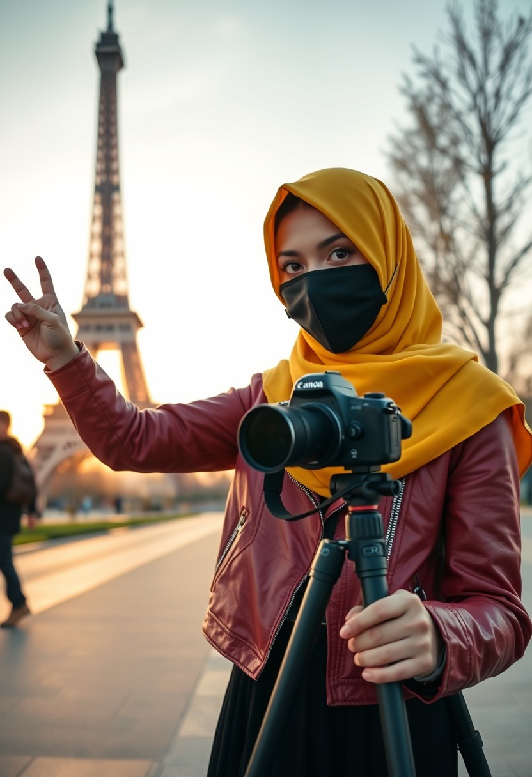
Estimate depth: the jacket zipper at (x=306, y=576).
It's 1.36 metres away.
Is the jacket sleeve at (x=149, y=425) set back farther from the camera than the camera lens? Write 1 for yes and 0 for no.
1
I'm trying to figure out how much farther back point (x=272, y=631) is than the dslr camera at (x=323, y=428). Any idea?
Just about 0.19 metres.
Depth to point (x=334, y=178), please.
Estimated at 1.50 metres.
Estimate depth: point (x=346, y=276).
It's 1.48 metres away.
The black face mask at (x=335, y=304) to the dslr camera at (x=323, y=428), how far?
Somewhere around 0.35 metres.
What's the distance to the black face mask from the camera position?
About 1.47 metres.
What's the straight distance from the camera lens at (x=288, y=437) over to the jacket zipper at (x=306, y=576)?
I get 0.30 metres.
